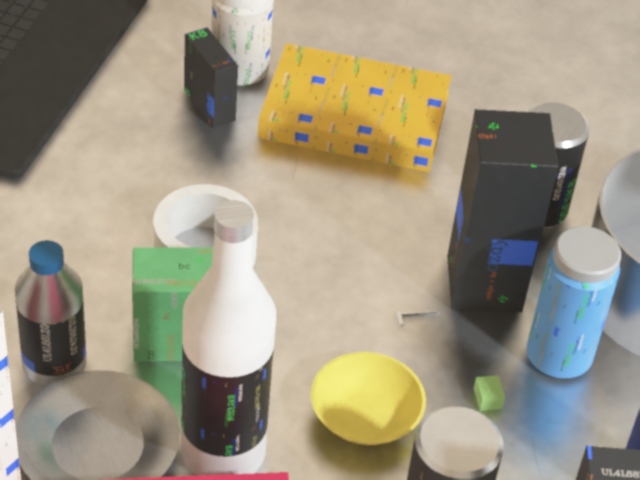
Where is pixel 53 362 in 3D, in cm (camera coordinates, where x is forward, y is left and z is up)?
(145.6, 24.1, -11.1)

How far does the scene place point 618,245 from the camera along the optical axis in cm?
144.8

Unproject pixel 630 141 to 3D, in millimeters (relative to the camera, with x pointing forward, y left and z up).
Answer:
(1769, -341, 108)

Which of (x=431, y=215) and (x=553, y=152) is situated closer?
(x=553, y=152)

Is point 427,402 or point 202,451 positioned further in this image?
point 427,402

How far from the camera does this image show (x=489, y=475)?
132.4 cm

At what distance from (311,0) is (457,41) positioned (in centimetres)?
18.1

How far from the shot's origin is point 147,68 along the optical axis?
1.796 meters

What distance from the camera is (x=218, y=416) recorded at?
1.350 metres

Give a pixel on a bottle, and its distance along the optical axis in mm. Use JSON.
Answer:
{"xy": [50, 315], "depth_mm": 1409}

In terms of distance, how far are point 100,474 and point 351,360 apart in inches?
10.04

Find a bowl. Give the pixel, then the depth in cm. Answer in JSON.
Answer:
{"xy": [368, 398], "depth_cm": 149.2}

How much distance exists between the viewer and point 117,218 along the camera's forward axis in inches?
64.30

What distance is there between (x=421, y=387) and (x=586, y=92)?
50.4 cm

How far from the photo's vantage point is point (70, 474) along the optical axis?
141.0 centimetres

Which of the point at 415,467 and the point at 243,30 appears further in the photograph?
the point at 243,30

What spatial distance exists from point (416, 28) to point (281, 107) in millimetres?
242

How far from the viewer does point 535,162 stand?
1.440 m

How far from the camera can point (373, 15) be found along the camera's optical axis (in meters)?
1.890
